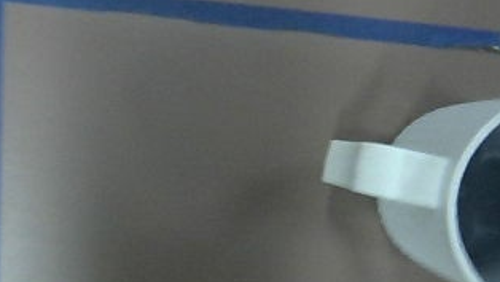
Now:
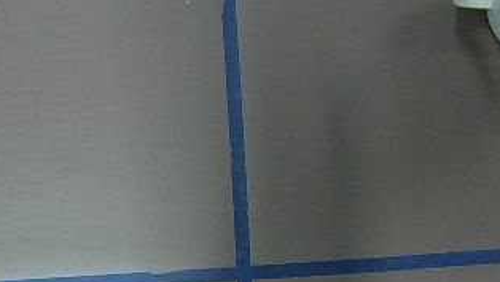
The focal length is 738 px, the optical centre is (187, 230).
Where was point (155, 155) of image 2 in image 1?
out of view
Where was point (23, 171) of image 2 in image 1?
out of view
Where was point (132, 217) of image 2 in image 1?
out of view
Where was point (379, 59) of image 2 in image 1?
[210, 232]
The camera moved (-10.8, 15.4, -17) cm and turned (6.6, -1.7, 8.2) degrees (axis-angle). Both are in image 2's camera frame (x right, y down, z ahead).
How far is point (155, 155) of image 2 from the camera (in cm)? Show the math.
Same point in image 1: out of view, so can't triangulate
Estimated depth ~ 50.4 cm
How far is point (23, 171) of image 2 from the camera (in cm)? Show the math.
Same point in image 1: out of view, so can't triangulate
Estimated depth ~ 50.3 cm
